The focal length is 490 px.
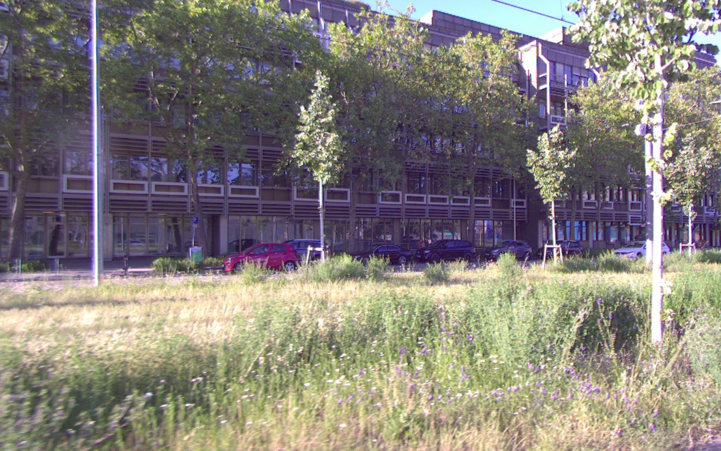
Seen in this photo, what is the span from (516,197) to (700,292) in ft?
146

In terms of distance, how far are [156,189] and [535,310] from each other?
34334 millimetres

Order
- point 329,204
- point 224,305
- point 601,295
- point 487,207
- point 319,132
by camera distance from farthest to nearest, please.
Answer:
point 487,207 > point 329,204 > point 319,132 > point 224,305 > point 601,295

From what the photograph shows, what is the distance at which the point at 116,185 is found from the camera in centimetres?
3529

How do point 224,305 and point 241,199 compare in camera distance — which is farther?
point 241,199

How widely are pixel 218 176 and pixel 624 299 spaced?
116ft

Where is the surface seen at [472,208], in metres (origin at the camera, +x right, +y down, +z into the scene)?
(9.20, -1.36, 39.34)

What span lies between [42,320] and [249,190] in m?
32.0

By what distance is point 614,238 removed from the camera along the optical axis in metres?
53.2

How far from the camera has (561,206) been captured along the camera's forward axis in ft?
158

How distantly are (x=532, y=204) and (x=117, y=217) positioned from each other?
123 ft

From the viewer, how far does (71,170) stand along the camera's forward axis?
39222 mm

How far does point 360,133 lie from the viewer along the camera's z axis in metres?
31.5

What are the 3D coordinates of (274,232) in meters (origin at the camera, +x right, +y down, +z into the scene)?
(-8.17, 0.61, 48.12)

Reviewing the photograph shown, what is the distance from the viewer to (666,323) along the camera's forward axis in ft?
20.0

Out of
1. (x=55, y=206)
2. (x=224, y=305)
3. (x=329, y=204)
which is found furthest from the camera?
(x=329, y=204)

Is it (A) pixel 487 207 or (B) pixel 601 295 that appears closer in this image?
(B) pixel 601 295

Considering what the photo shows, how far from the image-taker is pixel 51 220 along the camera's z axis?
120ft

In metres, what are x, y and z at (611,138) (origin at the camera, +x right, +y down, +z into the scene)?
(21.69, -7.28, 40.29)

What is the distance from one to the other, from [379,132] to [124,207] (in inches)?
709

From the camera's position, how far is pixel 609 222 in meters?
52.2

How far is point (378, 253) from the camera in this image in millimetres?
15425

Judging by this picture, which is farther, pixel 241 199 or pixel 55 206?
pixel 241 199
